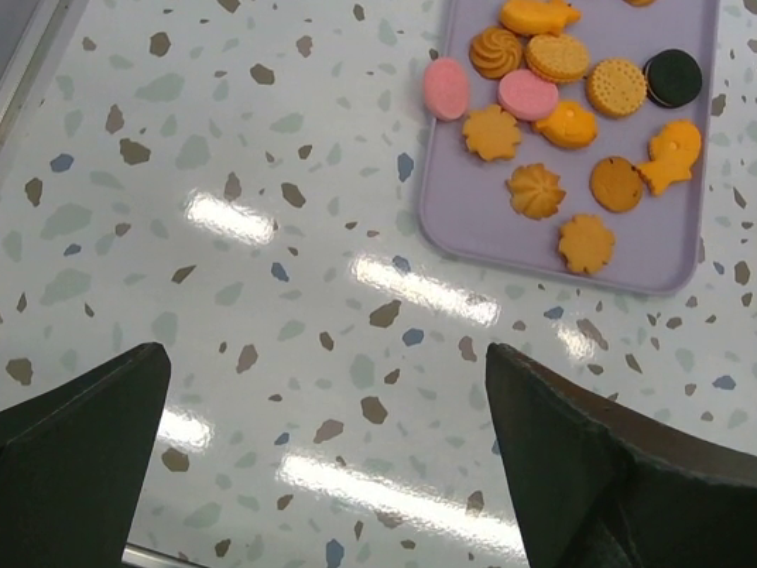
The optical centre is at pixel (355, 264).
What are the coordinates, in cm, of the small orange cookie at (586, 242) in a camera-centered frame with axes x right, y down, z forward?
(16.9, -1.6, 40.1)
